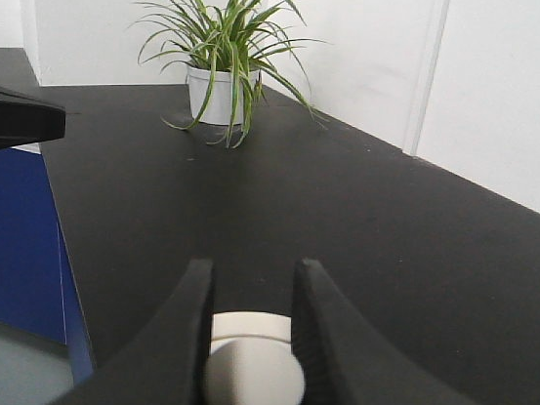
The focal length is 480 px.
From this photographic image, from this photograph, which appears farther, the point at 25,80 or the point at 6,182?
the point at 25,80

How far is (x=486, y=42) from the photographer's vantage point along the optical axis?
0.886m

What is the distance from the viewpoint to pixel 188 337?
0.277 feet

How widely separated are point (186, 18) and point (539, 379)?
1003 mm

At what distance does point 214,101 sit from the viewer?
3.649 feet

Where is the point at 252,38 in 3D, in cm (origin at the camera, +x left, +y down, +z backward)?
(4.6, -43.0, -123.8)

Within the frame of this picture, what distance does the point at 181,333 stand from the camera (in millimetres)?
86

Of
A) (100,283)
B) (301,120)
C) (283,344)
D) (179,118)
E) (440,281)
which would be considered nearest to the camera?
(283,344)

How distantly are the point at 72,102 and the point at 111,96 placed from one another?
127mm

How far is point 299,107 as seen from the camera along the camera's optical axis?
4.476 feet

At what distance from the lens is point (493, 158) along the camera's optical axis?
2.975 ft

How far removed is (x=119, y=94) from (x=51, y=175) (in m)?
0.584

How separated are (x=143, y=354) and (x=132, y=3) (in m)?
1.460

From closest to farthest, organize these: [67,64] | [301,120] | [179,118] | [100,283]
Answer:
1. [100,283]
2. [179,118]
3. [301,120]
4. [67,64]

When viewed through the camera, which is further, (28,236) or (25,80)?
(25,80)

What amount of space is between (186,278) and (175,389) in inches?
1.34

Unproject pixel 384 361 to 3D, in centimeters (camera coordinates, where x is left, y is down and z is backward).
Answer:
(-1.9, 2.6, -8.2)

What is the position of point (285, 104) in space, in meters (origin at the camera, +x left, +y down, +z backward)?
(-0.045, -0.284, -1.383)

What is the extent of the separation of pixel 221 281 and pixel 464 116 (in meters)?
0.632

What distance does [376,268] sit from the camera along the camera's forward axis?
0.634 meters

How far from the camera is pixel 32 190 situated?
1.207 m

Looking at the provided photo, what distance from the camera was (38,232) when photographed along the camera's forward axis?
4.135ft

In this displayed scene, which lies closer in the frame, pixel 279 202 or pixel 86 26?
pixel 279 202
